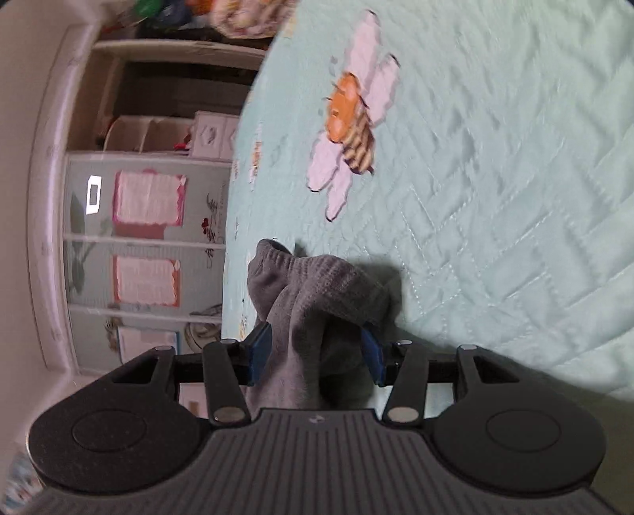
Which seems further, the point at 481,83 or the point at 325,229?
the point at 325,229

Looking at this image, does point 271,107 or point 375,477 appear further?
point 271,107

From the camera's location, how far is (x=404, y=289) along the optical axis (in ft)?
0.48

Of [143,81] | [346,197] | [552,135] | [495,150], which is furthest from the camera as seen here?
[143,81]

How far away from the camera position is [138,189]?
203.9 centimetres

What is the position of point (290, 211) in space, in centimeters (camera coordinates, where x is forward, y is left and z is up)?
(37.4, 3.7, 5.9)

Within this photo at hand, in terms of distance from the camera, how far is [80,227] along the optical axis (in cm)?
190.6

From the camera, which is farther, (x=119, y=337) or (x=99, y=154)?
(x=119, y=337)

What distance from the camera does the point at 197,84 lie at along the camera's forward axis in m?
3.77

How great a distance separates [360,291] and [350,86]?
6.81 inches

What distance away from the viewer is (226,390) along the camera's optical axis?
2.57 inches

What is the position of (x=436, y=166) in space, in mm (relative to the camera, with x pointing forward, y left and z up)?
(129, -56, 44)

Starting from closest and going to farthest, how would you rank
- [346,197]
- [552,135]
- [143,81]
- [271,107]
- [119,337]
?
[552,135], [346,197], [271,107], [119,337], [143,81]

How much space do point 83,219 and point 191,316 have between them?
52.10 inches

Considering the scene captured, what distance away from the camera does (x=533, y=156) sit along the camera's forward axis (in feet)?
0.26

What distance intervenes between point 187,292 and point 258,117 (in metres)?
2.05

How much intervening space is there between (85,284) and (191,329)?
1.10 meters

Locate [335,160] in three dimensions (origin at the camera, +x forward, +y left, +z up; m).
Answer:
(0.241, -0.014, 0.083)

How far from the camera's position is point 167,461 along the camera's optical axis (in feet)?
0.13

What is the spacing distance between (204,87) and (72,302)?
11.884 ft

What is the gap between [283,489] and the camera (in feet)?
0.13

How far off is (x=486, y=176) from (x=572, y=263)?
0.05 m

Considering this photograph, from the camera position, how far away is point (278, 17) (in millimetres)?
1023
